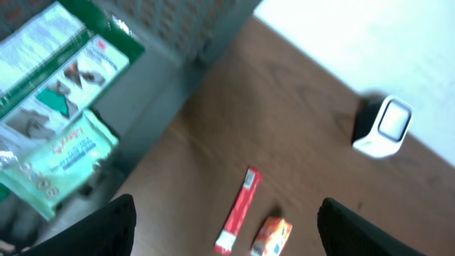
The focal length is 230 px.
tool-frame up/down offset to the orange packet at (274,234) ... 25.9 centimetres down
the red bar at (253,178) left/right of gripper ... Right
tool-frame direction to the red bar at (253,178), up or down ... Down
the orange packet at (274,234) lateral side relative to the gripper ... Right
